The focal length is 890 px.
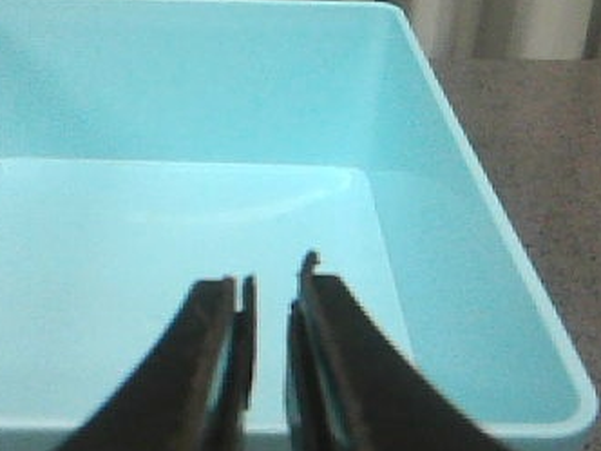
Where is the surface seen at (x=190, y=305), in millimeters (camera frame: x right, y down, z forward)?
(-14, 10, 113)

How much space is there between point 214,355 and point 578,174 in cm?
46.5

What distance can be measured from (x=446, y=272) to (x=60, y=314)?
0.553 ft

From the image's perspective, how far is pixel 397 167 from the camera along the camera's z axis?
0.423 m

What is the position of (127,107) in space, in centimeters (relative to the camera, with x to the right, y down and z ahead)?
(-9.6, -6.5, 48.4)

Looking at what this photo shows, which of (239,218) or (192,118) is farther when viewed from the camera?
(192,118)

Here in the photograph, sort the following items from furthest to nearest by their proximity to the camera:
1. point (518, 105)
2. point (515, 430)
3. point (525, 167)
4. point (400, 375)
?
point (518, 105) > point (525, 167) > point (515, 430) > point (400, 375)

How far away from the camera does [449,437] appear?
0.080 meters

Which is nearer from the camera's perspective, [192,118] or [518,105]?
[192,118]

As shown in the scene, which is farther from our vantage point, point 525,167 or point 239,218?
point 525,167

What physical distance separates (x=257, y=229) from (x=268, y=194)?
35 millimetres

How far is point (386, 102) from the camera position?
1.504ft

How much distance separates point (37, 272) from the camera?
41.1 cm

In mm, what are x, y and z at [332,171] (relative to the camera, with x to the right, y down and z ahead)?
(18, -31, 506)

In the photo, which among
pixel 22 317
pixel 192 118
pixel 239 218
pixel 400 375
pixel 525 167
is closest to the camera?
pixel 400 375

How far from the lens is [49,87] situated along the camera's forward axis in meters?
0.476

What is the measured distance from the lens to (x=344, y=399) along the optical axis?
0.087m

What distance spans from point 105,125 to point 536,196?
0.243 meters

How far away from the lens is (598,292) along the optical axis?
427 millimetres

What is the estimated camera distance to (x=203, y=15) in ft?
1.502

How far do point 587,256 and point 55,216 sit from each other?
26.8 cm

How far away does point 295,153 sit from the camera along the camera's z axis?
1.652 ft

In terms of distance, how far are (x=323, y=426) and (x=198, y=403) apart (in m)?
0.019
